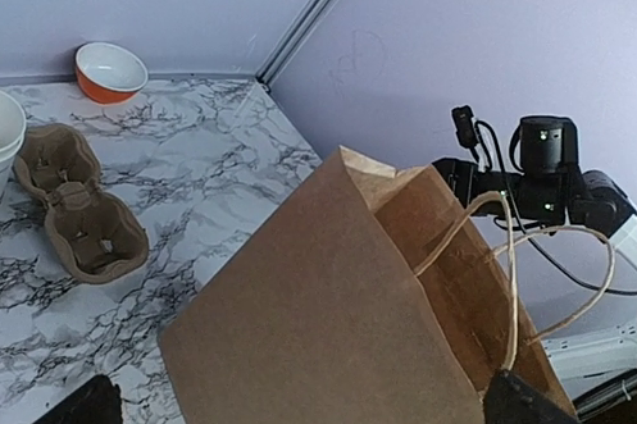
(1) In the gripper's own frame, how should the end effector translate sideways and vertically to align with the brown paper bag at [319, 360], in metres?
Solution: It's 0.013 metres right and 0.127 metres down.
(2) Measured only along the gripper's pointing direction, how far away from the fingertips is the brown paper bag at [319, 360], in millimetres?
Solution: That'd be 125 millimetres.
